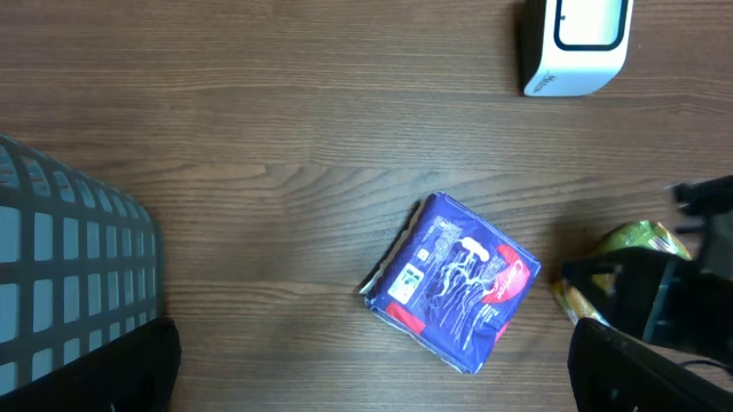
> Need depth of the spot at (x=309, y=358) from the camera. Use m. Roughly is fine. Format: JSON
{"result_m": 0.38}
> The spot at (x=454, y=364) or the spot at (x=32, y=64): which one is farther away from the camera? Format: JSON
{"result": "spot at (x=32, y=64)"}
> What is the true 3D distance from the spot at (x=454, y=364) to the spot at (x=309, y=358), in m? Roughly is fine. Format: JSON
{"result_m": 0.15}
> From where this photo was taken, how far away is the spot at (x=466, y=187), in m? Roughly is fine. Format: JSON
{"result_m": 0.41}
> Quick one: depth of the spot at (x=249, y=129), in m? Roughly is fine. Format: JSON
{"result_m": 0.40}
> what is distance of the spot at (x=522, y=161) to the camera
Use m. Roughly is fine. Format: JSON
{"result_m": 0.42}
